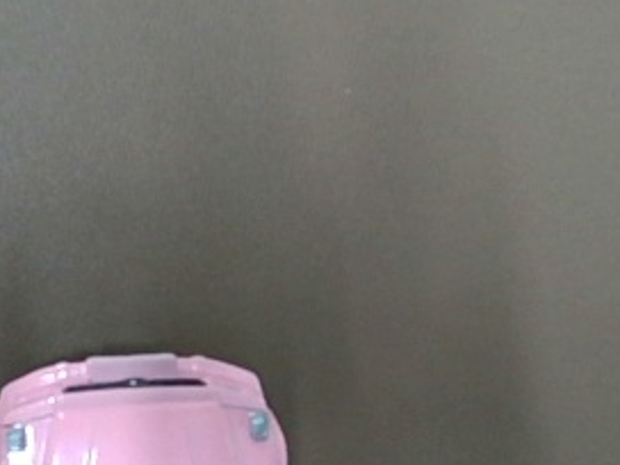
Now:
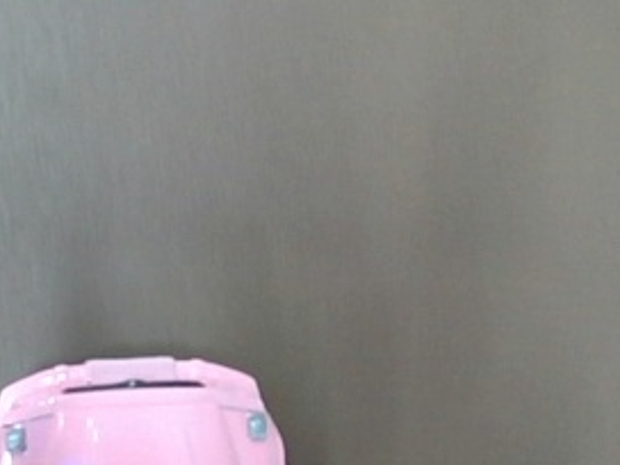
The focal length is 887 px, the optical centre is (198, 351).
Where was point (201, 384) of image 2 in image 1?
moved
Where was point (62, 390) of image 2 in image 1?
moved
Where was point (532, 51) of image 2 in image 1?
out of view
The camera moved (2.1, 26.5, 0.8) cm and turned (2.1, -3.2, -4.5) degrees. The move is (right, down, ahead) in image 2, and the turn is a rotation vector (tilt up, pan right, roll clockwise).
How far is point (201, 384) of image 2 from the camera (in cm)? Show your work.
In image 1: it moved, so can't triangulate
Depth by eye ~ 15.0 cm
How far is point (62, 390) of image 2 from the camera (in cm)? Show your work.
In image 1: it moved, so can't triangulate
Depth by eye ~ 14.8 cm
